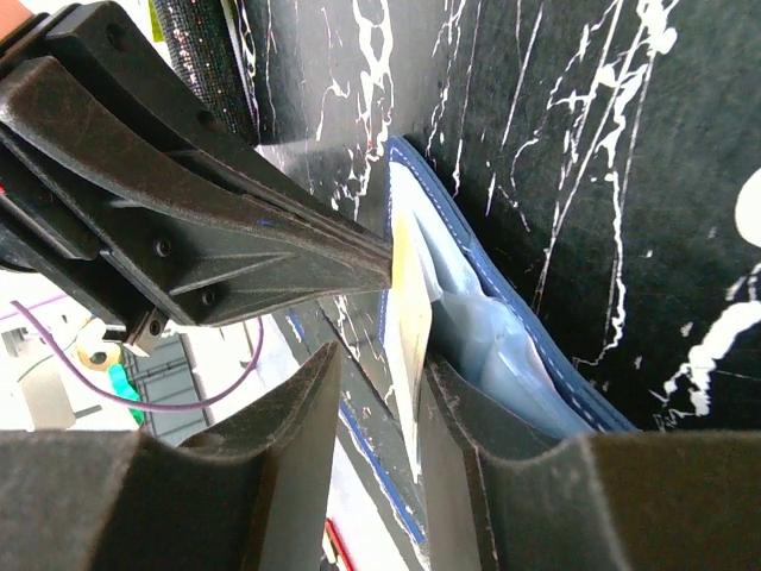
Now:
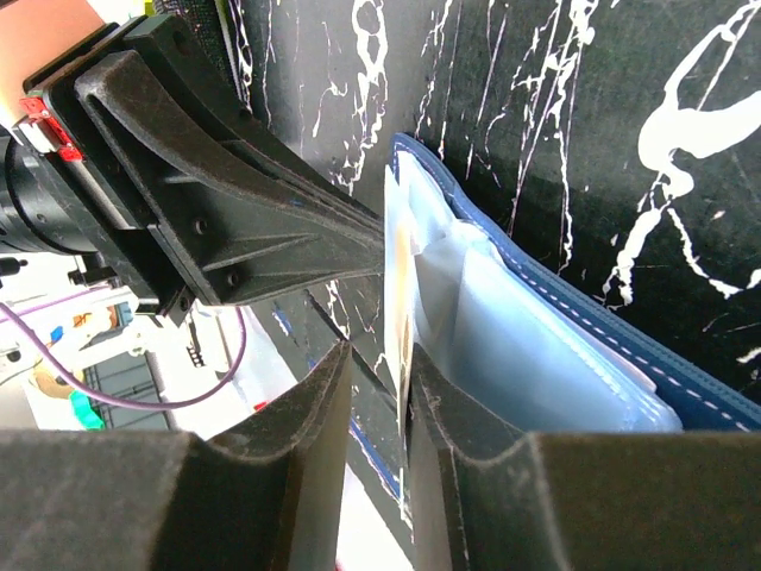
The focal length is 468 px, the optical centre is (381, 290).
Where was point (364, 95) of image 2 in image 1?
[368, 99]
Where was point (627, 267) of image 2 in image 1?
[703, 368]
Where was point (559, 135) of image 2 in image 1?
[613, 177]
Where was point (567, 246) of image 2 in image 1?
[617, 323]
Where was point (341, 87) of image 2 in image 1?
[344, 87]
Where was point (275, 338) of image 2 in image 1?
[289, 341]
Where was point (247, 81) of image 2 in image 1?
[252, 72]
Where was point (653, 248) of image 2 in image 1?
[748, 352]
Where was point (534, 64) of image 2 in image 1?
[581, 77]
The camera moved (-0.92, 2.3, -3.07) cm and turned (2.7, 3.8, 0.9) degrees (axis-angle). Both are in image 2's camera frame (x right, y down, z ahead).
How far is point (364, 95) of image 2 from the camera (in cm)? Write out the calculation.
Match in image 1: (368, 99)
Lens distortion: small
With the camera's turn undone = (368, 99) rotated by (-2.7, -3.8, -0.9) degrees = (335, 124)
Shift in x = 335 - 364 = -29 px
Pixels from centre = 335 - 381 = -46 px
Depth = (focal length * move right - pixels from centre * move ahead) / shift = (468 * (-0.92) - (-46) * (-3.07)) / (-29) = (-430.56 - 141.22) / (-29) = -571.78 / (-29) = 19.7 cm
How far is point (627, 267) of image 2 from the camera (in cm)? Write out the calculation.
Match in image 1: (703, 368)
Lens distortion: small
With the camera's turn undone = (703, 368) rotated by (-2.7, -3.8, -0.9) degrees = (663, 382)
Shift in y = 382 - 267 = 115 px
Pixels from centre = 382 - 290 = 92 px
Depth = (focal length * move down - pixels from centre * move ahead) / shift = (468 * 2.3 - 92 * (-3.07)) / 115 = (1076.4 - (-282.44)) / 115 = 1358.84 / 115 = 11.8 cm
